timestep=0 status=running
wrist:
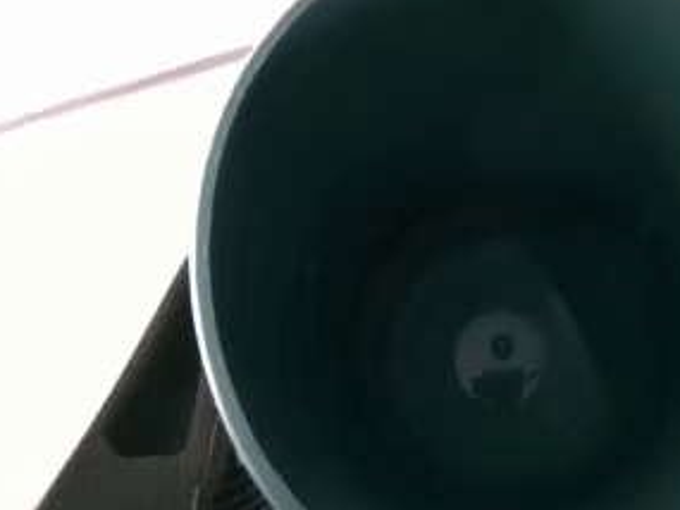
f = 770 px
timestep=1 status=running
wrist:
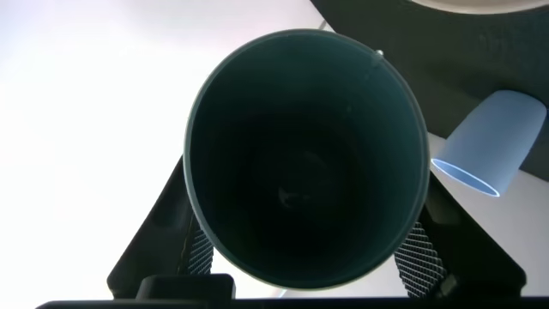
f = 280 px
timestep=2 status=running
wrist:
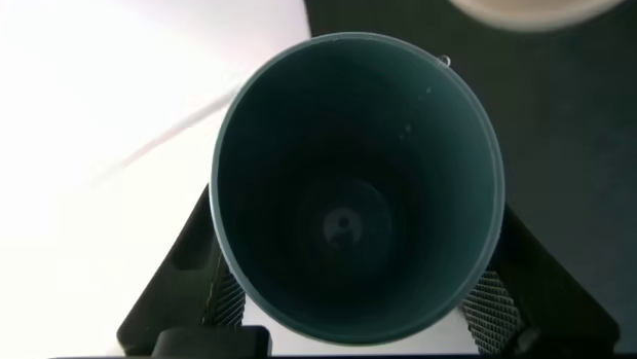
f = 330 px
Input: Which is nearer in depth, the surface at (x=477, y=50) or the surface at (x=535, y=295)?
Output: the surface at (x=535, y=295)
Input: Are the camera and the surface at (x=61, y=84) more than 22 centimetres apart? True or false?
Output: true
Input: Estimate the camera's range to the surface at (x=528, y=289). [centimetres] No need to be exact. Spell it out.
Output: eight centimetres
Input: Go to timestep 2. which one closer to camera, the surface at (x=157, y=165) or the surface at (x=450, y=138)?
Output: the surface at (x=450, y=138)
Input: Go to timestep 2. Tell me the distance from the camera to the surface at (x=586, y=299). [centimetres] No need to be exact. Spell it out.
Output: seven centimetres
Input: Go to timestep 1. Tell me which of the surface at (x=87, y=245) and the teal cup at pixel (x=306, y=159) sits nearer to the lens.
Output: the teal cup at pixel (x=306, y=159)
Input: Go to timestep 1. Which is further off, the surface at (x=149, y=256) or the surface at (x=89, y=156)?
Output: the surface at (x=89, y=156)
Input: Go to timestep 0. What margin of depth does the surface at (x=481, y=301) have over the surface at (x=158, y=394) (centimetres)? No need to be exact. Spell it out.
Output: five centimetres
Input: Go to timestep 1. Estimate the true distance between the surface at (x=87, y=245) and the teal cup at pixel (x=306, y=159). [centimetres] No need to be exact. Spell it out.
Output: fifty-nine centimetres
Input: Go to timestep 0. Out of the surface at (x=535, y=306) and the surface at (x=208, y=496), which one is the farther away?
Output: the surface at (x=535, y=306)
